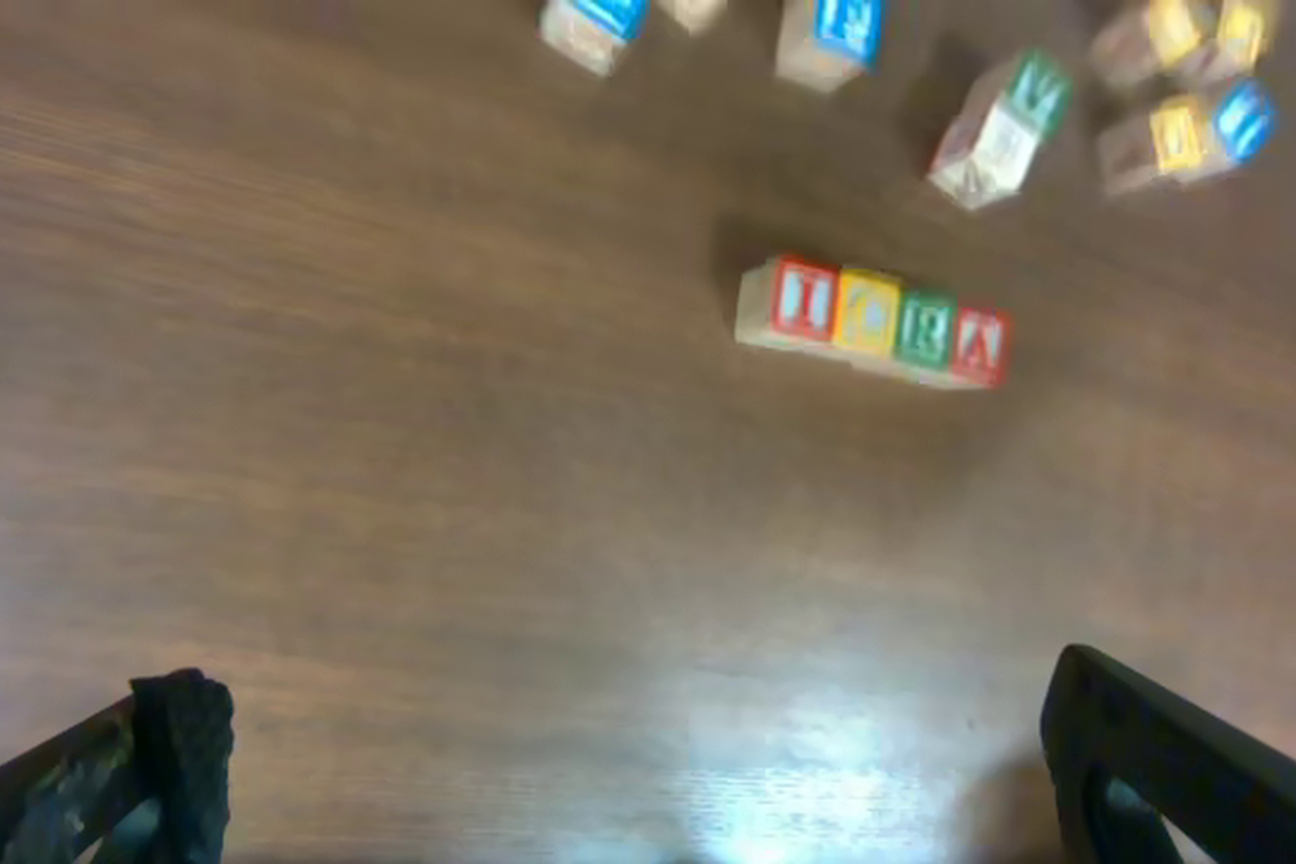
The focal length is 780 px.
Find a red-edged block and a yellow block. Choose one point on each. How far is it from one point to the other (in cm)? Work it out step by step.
Red-edged block: at (807, 279), depth ≈ 31.9 cm
Yellow block: at (870, 289), depth ≈ 32.8 cm
Gap across the image ≈ 2.9 cm
Depth gap = 32.8 - 31.9 = 0.9 cm
Total distance = √(gap across the image² + depth gap²) = √(2.9² + 0.9²) = 3.0 cm
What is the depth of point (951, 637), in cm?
37.7
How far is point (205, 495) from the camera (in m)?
0.272
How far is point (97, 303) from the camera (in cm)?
26.3
